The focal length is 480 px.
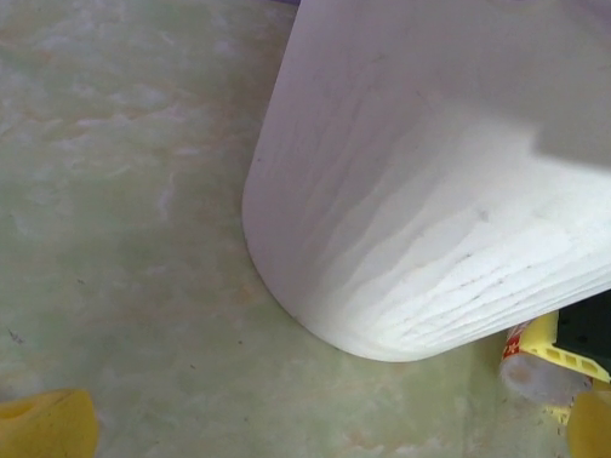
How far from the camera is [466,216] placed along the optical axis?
182mm

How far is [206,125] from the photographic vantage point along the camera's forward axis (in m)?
0.39

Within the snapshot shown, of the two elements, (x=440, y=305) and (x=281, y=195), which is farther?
(x=281, y=195)

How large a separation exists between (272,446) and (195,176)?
0.20 metres

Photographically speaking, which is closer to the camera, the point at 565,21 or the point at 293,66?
the point at 565,21

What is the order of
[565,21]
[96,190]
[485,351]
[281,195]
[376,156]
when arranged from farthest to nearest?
[485,351], [96,190], [281,195], [376,156], [565,21]

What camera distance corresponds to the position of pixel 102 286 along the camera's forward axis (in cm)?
29.6

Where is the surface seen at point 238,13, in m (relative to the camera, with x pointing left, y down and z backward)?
(0.066, -0.211, -0.472)

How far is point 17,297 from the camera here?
276 mm

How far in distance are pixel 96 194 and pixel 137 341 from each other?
0.11 m

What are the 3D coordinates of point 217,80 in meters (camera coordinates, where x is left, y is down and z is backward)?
(0.076, -0.129, -0.418)

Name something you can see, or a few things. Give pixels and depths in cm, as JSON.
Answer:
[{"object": "bottle", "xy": [531, 364], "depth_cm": 33.4}, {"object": "bin wall", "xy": [458, 212], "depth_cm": 18.2}]

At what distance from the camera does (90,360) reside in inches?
10.74

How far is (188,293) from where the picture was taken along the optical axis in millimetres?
312

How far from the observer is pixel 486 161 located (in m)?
0.16

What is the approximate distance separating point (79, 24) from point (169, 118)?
11.2 centimetres

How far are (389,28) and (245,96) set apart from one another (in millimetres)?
275

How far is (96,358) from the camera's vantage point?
0.27 metres
